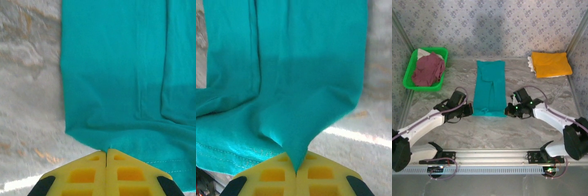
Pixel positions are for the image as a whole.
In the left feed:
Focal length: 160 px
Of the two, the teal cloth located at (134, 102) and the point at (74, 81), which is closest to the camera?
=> the point at (74, 81)
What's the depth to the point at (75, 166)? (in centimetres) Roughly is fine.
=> roughly 7 centimetres
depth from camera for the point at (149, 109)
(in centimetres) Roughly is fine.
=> roughly 21 centimetres
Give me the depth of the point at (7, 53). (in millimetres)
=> roughly 150 millimetres
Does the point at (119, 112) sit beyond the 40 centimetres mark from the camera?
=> no
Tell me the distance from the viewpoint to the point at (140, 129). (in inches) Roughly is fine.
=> roughly 8 inches
